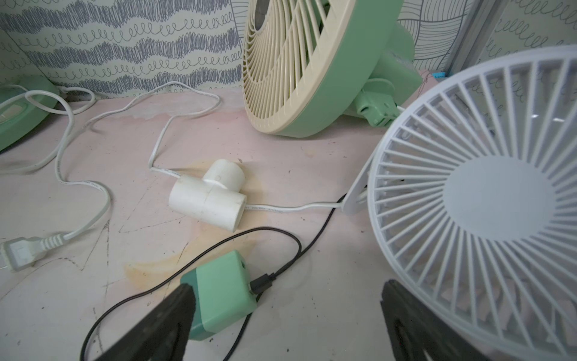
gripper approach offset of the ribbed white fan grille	24 mm
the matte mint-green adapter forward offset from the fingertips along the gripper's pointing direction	26 mm
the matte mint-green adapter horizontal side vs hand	left
